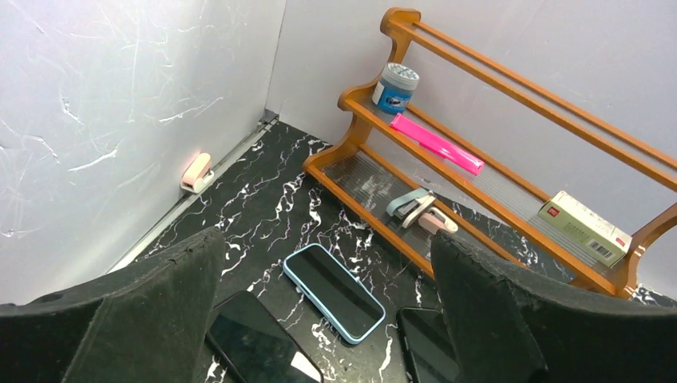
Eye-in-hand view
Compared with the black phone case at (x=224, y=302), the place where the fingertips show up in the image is higher.
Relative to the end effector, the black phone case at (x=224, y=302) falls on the left.
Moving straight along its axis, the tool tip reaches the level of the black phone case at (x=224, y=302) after 8.5 centimeters.
